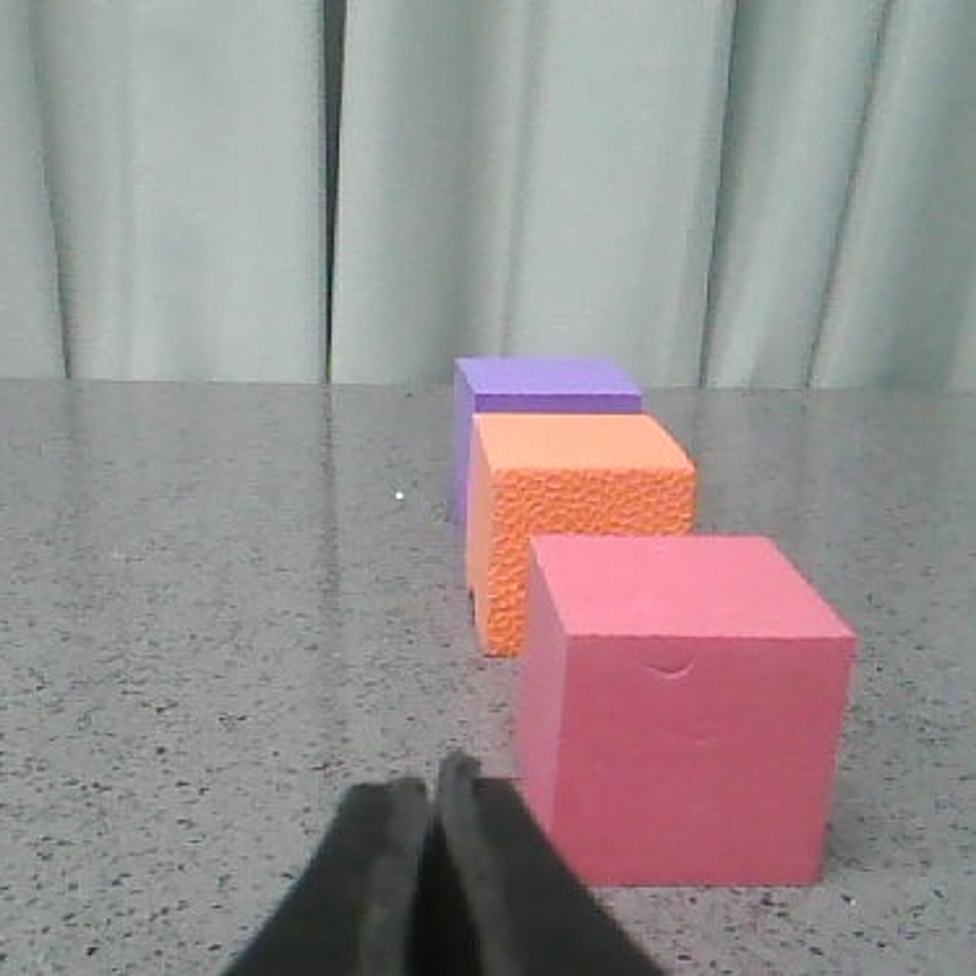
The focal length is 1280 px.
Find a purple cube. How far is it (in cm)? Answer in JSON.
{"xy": [491, 384], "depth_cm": 46.5}
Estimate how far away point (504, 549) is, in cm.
37.3
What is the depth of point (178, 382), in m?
0.710
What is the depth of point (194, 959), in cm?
25.2
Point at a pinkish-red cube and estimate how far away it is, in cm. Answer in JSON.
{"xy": [682, 685], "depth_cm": 26.1}
